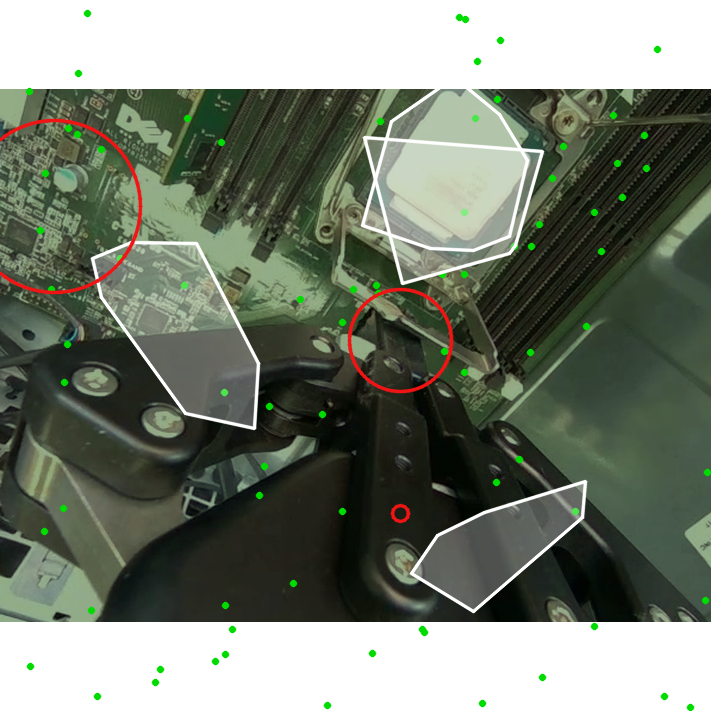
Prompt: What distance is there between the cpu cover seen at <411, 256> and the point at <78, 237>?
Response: About 13.4 cm

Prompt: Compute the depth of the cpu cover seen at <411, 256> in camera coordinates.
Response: About 19.2 cm

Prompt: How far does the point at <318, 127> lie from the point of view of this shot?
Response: About 17.0 cm

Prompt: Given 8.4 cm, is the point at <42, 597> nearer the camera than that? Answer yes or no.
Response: No

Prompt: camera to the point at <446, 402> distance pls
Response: About 12.6 cm

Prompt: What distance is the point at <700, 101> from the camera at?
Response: About 17.1 cm

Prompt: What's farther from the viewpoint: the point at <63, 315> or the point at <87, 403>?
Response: The point at <63, 315>

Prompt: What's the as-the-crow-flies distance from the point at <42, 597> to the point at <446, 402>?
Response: About 17.2 cm

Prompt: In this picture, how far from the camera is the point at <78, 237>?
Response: About 18.8 cm

